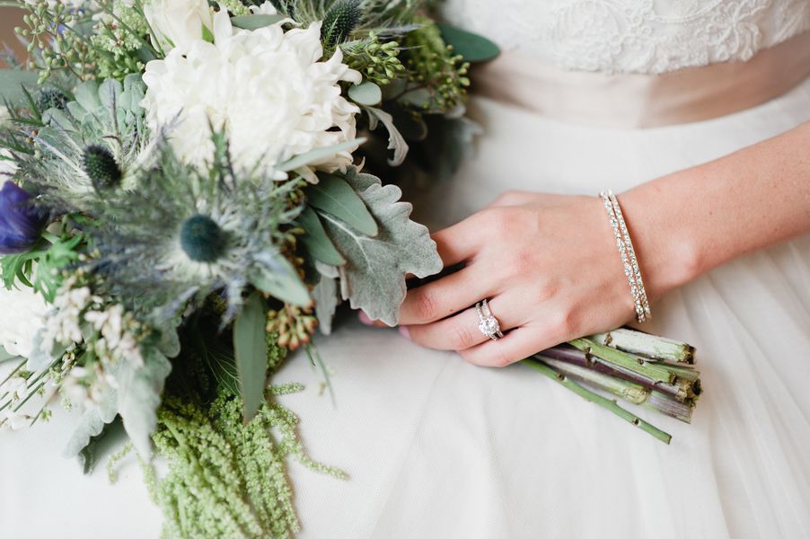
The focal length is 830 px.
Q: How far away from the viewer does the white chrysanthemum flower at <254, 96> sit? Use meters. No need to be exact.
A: 0.34
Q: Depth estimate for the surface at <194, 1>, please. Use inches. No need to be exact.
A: 14
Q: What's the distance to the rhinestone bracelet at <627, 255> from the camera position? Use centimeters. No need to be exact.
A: 44
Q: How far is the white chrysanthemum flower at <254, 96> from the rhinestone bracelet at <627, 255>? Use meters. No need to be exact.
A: 0.21
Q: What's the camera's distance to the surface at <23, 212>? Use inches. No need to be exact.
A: 13
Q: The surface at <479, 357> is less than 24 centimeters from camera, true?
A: no
